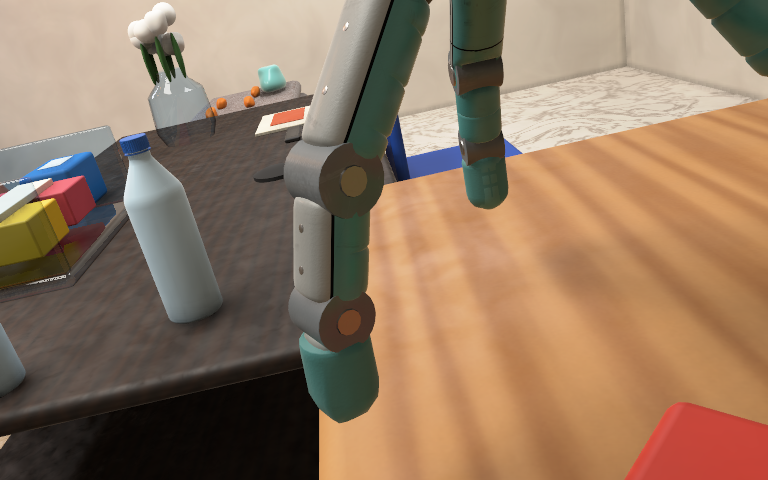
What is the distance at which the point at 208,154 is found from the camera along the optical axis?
2.00 meters

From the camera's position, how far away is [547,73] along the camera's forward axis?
449.4 centimetres

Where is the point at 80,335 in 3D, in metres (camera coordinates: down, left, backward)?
(0.149, 0.474, -0.958)

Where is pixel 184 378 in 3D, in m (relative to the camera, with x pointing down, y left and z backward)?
(0.179, 0.258, -0.793)

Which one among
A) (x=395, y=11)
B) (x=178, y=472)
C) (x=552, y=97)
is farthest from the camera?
(x=552, y=97)

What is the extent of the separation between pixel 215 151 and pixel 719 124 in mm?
1794

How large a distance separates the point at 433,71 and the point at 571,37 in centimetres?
102.3

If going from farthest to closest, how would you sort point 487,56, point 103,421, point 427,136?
1. point 427,136
2. point 103,421
3. point 487,56

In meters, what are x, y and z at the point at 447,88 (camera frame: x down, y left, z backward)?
(-1.102, -0.462, -4.465)

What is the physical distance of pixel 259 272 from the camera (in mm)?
1040

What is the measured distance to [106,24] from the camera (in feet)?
13.41

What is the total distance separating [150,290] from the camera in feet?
3.49

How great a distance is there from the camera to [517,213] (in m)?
0.35

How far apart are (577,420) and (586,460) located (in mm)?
17

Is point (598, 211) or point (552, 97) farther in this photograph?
point (552, 97)

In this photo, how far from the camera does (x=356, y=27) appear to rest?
0.444ft

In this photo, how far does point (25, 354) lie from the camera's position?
0.94 meters

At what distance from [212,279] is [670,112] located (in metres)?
3.04

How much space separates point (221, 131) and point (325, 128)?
2.31 m

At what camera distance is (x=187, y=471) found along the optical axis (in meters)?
1.12

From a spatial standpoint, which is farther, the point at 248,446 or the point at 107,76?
the point at 107,76

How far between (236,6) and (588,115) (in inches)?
94.62

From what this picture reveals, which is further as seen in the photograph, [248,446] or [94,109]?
[94,109]
